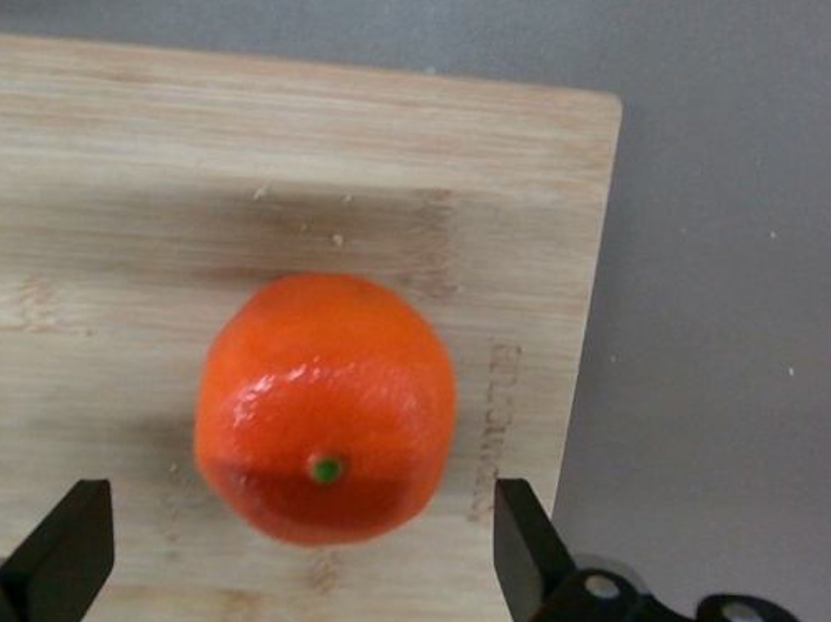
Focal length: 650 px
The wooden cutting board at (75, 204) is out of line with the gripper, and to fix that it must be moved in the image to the right.
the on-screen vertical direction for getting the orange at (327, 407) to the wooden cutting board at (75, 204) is up
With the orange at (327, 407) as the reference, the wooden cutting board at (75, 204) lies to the left in the picture.
